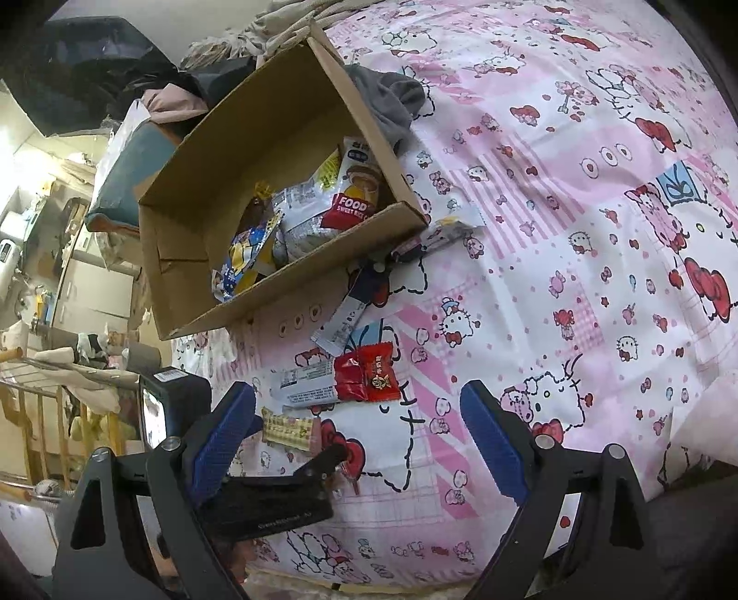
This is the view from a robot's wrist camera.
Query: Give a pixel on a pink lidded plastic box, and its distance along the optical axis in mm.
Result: No pink lidded plastic box in this image.
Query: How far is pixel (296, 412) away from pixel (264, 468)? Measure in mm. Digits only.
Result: 79
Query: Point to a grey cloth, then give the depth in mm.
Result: (397, 102), 241 millimetres
